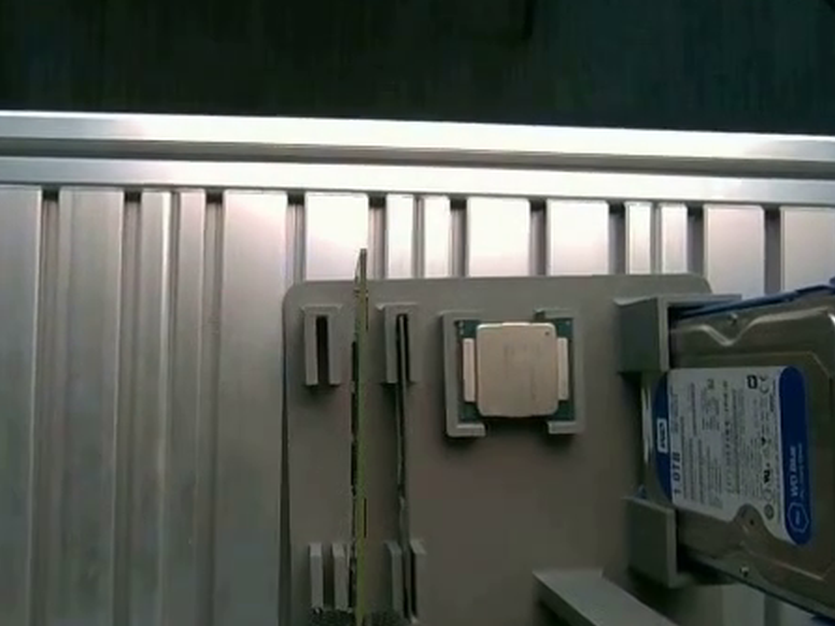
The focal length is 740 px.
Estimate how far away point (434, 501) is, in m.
0.348
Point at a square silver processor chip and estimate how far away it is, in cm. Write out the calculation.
Location: (520, 369)
Opposite edges: (521, 324), (521, 417)
Apparent span = 417 - 324 = 93 px
True span ≈ 4.3 cm
Depth = focal length · true span / apparent span = 740 · 4.3 / 93 = 34.2 cm
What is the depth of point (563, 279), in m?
0.356
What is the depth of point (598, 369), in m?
0.353
